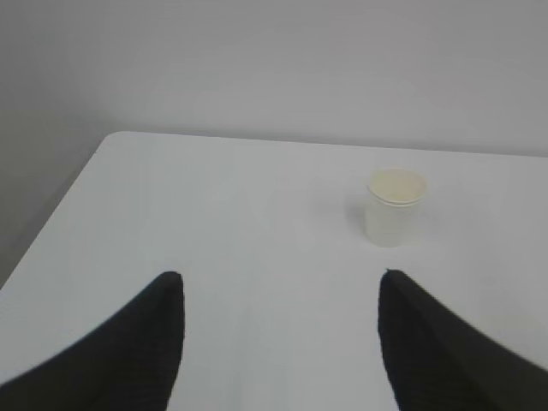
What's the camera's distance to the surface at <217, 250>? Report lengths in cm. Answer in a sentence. The camera is separated from the surface at <217, 250> by 53.1 centimetres.
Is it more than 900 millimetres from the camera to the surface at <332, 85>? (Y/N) N
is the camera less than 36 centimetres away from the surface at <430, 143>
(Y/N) N
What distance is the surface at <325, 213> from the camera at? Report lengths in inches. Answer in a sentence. The camera is separated from the surface at <325, 213> by 23.5 inches.
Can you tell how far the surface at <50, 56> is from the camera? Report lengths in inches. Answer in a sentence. Relative to the camera, the surface at <50, 56> sits at a depth of 27.2 inches.
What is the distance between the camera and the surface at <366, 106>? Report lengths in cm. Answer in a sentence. The estimated depth of the surface at <366, 106> from the camera is 71.8 centimetres.
